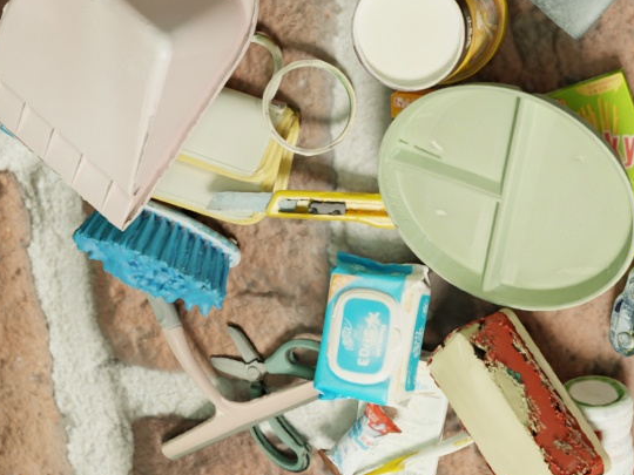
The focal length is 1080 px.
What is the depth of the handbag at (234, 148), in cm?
101.1
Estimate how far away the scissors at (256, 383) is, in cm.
109.7
